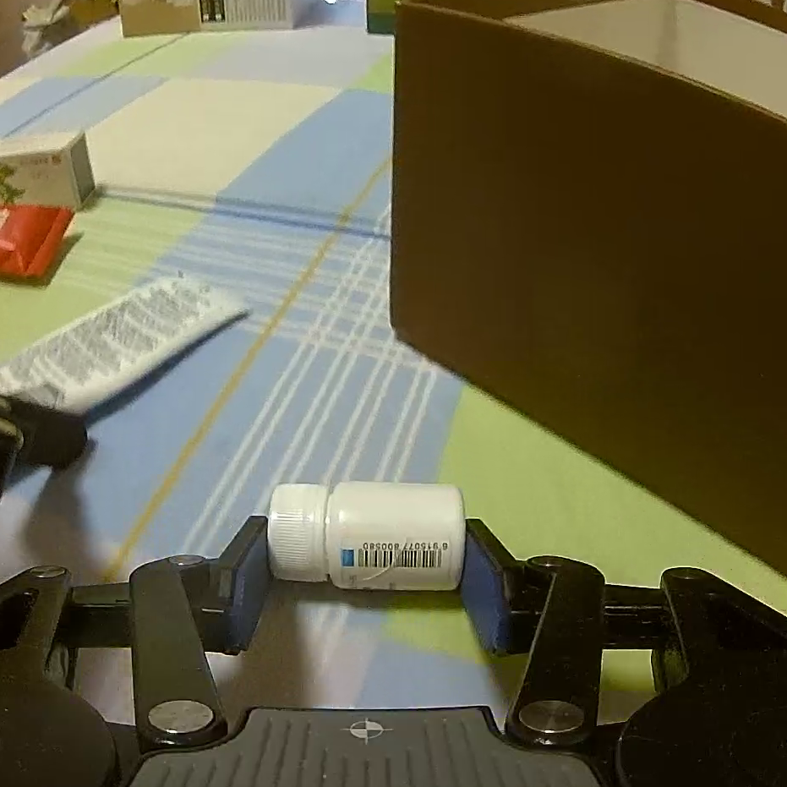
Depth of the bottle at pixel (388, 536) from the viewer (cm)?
13.0 cm
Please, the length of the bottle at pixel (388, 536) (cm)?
4.2 cm
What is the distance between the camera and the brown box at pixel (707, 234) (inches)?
4.9 in
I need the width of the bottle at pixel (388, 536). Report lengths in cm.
2.4 cm
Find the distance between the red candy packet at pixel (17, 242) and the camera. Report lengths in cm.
25.8 cm
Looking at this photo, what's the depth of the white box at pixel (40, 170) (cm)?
29.3 cm
